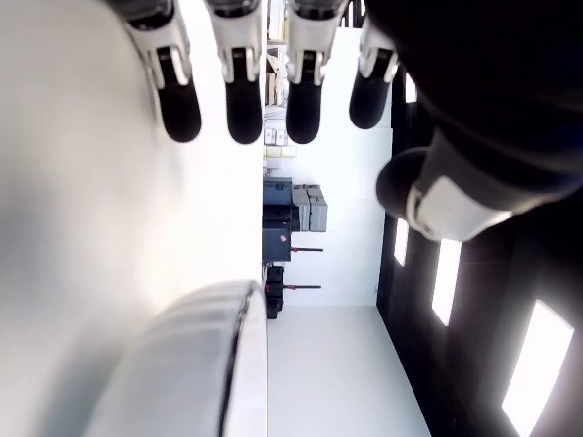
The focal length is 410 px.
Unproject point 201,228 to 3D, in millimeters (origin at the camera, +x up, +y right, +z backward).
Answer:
(-5, -45, -203)

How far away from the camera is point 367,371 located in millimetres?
2478

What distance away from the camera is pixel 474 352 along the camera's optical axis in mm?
1834

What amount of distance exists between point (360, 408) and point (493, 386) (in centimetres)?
86.7

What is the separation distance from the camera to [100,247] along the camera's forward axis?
0.081 metres

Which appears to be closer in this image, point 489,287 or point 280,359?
point 489,287

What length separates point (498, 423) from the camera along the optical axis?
1.497m

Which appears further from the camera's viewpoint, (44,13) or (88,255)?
(88,255)

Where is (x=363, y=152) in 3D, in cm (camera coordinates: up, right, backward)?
(49.4, 53.3, -300.6)

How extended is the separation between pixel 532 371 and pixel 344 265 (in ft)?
6.783

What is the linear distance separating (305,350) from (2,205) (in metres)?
2.783

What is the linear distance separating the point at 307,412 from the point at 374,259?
4.635 ft

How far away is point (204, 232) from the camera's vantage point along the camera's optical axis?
0.212m

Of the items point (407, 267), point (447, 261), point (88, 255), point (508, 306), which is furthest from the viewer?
point (407, 267)

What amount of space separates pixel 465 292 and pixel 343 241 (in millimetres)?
1286

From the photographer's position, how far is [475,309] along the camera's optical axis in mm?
1911

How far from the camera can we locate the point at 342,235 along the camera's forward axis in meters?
3.156

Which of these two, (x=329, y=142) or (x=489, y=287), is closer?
(x=489, y=287)

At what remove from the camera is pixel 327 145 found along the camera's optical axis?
9.900 ft

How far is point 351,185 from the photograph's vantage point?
307.4 cm

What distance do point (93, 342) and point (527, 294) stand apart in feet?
6.080

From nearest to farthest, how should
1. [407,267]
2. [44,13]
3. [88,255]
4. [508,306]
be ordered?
[44,13], [88,255], [508,306], [407,267]

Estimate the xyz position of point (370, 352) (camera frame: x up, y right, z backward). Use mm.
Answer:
(-911, 541, -2647)
